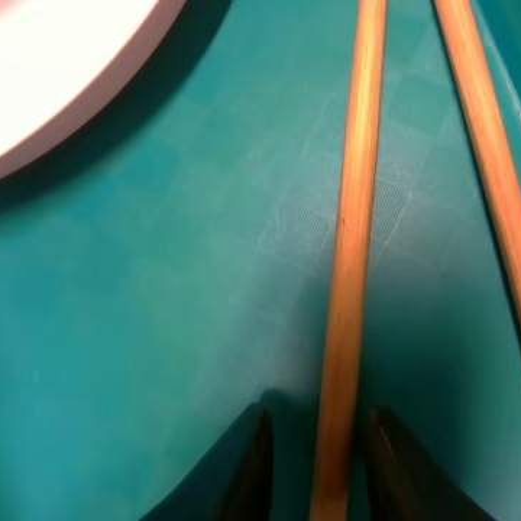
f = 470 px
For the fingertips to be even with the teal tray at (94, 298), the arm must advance 2 cm.
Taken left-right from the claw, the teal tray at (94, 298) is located 5 cm left.
